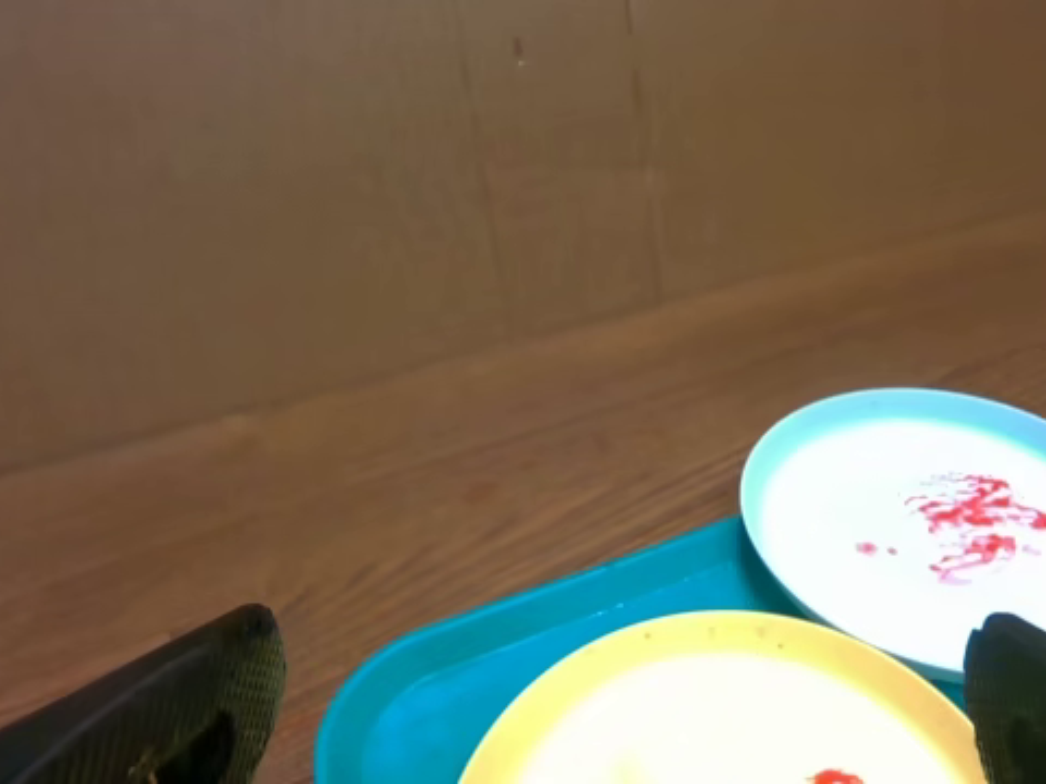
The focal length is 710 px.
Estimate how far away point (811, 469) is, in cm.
38.2
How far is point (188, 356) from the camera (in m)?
0.55
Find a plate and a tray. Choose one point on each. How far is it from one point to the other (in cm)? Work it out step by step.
Plate: at (733, 695), depth ≈ 28.3 cm
Tray: at (421, 700), depth ≈ 30.2 cm
Difference in the image plane ≈ 13.1 cm
Depth difference = 30.2 - 28.3 = 1.9 cm
Straight-line distance = √(difference in the image plane² + depth difference²) = √(13.1² + 1.9²) = 13.2 cm
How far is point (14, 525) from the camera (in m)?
0.47
